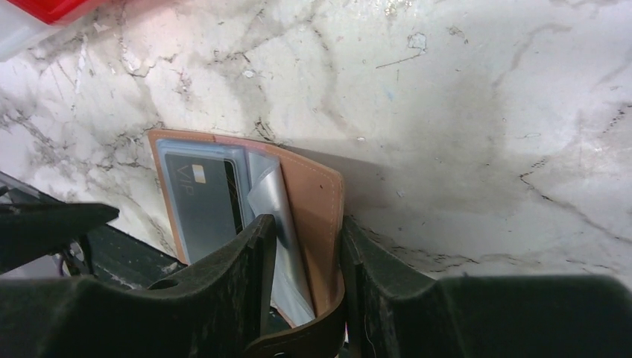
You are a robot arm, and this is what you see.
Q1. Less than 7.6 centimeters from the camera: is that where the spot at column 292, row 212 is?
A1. No

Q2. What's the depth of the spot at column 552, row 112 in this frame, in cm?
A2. 10.0 centimeters

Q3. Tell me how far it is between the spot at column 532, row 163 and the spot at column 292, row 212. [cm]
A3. 10.0 centimeters

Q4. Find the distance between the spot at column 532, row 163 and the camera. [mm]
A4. 108 millimeters

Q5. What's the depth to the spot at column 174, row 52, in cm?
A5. 18.2 centimeters

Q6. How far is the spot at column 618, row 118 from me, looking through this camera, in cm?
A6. 9.3 centimeters

